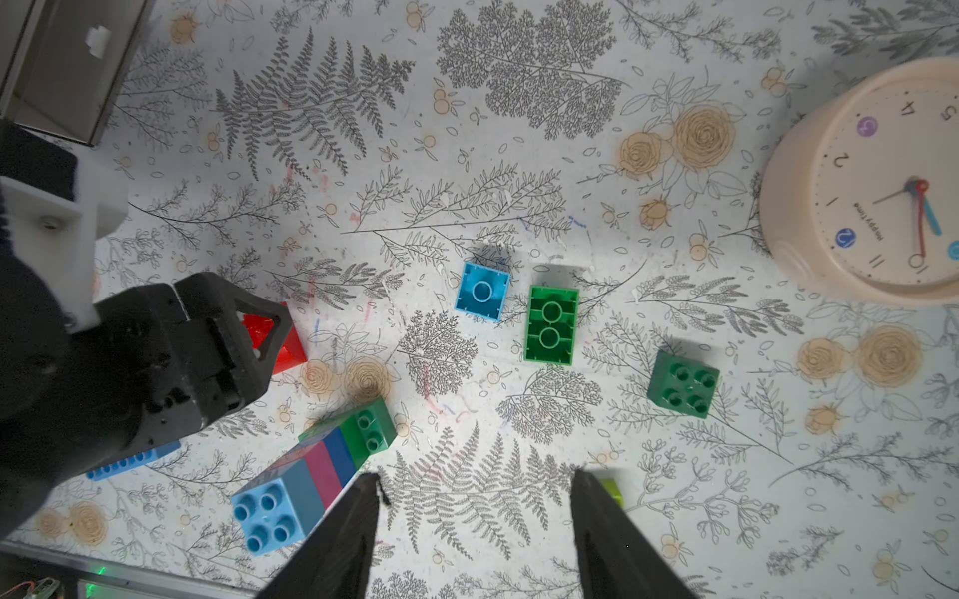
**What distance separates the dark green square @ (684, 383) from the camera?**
Looking through the camera, the dark green square @ (684, 383) is about 21.8 cm away.

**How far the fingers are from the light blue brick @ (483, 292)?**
Distance from the claw tips to the light blue brick @ (483, 292) is estimated at 14.3 cm.

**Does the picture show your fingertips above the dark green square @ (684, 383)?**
No.

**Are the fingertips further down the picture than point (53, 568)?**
No.

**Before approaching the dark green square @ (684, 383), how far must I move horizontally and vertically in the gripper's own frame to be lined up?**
To center the dark green square @ (684, 383) on the tool axis, the gripper moves 13.4 cm to the right and 5.5 cm down.

